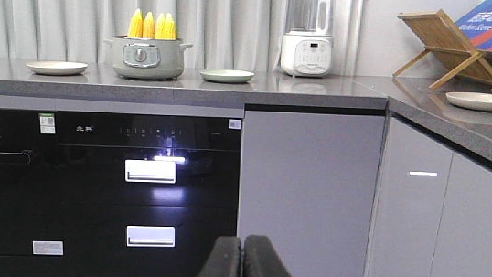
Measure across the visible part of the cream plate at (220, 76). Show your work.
Actual span ≈ 17.4 cm
Endpoints: (202, 76), (252, 76)
Span in the image = 252 - 202 = 50 px
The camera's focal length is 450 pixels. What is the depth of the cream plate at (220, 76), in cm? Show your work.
Depth = focal length × actual span / span in the image = 450 × 17.4 / 50 = 156.6 cm
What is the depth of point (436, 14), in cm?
157.5
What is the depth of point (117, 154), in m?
1.475
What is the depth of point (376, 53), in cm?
204.9
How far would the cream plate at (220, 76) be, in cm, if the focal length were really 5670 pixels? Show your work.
Depth = focal length × actual span / span in the image = 5670 × 17.4 / 50 = 1973.2 cm
